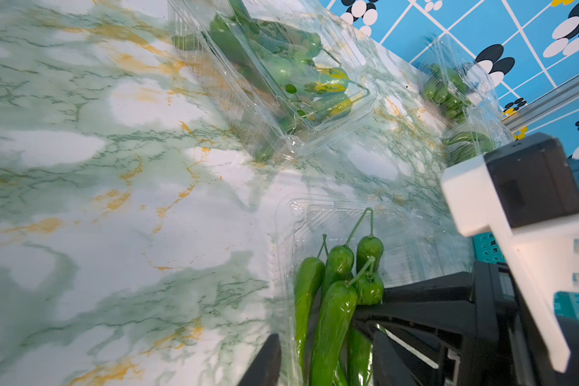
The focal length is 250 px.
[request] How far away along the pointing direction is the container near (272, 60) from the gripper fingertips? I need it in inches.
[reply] 6.4
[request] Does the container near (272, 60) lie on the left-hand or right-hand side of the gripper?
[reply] left
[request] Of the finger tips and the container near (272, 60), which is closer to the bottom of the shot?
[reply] the finger tips
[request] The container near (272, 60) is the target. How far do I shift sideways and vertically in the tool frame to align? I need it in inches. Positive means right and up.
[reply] -1.6, 3.8
